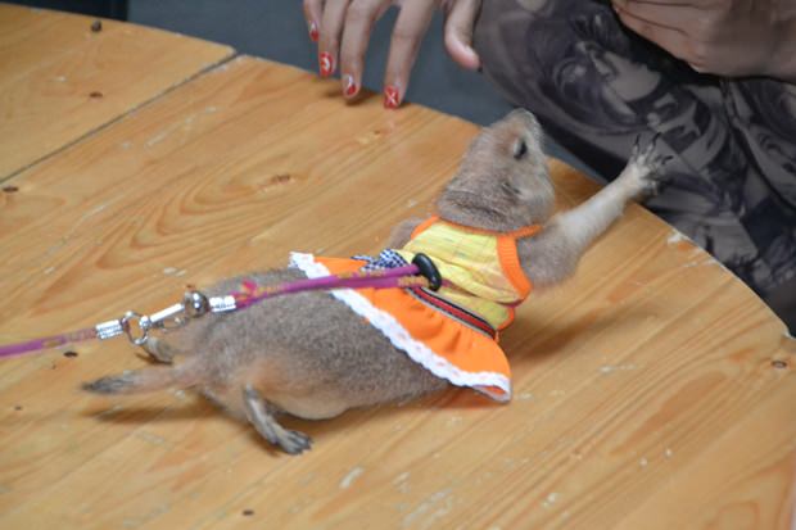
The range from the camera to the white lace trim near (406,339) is 0.93 meters.
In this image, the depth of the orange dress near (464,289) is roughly 0.95 meters.
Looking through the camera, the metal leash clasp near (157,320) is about 0.93 meters away.
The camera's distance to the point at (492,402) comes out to 0.94 meters.
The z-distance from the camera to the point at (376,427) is 0.92 meters.
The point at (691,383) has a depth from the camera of 0.95 meters.
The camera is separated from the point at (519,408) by 0.93 meters.
